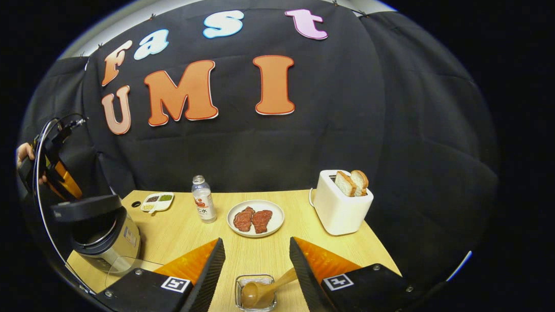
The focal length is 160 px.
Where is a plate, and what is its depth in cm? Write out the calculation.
Location: (261, 204)
Edges: (226, 218), (284, 218)
Size in pixels = 284 - 226 = 58 px
Physical size ~ 19.0 cm
Depth = focal length * physical size / size in pixels = 160 * 19.0 / 58 = 52.4 cm
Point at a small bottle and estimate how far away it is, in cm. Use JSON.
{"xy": [202, 196], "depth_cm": 47.3}
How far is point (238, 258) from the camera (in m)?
0.362
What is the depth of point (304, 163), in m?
0.666
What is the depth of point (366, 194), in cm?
35.7
